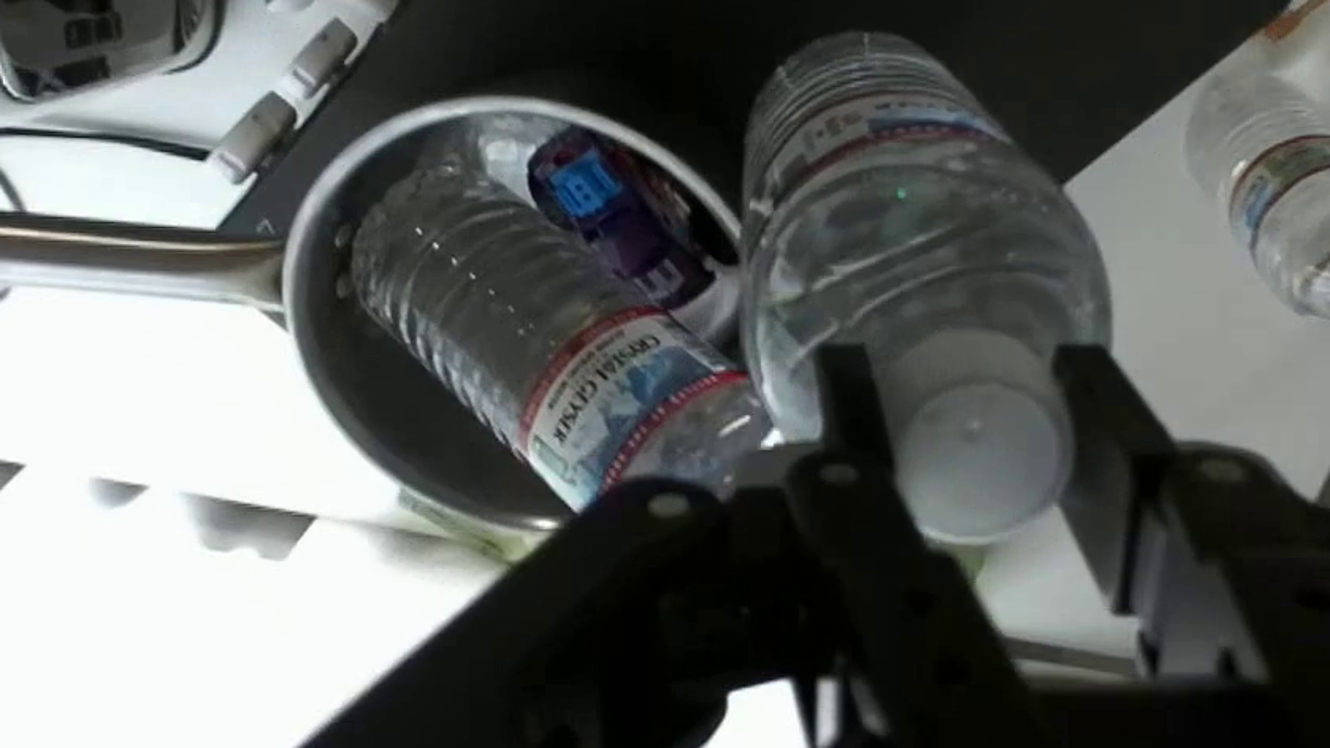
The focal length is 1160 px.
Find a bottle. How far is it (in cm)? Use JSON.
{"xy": [590, 381], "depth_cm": 32.0}
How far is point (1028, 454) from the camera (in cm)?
15.9
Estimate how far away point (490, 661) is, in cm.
9.6
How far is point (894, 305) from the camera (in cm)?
17.6
